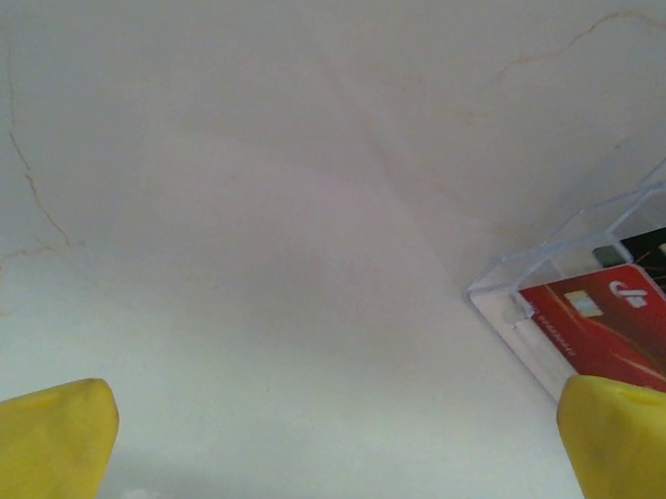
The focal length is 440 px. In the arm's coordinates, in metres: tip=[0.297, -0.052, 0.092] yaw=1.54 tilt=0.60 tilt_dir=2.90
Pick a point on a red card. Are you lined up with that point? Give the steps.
Red card: at (615, 315)
Going straight down, the gripper lands at: (307, 356)
Offset right in the image: about 0.098 m
Offset up in the image: about 0.015 m
Image right, in the arm's axes = (cos(yaw), sin(yaw)) = (cos(1.54), sin(1.54)) = (0.031, 1.000)
Image up, in the arm's axes = (-sin(yaw), cos(yaw)) = (-1.000, 0.031)
Move = offset right * image right + offset up * image up = 0.098 * (0.031, 1.000) + 0.015 * (-1.000, 0.031) = (-0.012, 0.098) m
Target = tip + move = (0.297, -0.052) + (-0.012, 0.098) = (0.285, 0.046) m
Distance to move = sqrt((-0.012)^2 + 0.098^2) = 0.099 m
Lined up (within 0.02 m)? 0.099 >= 0.02, so no
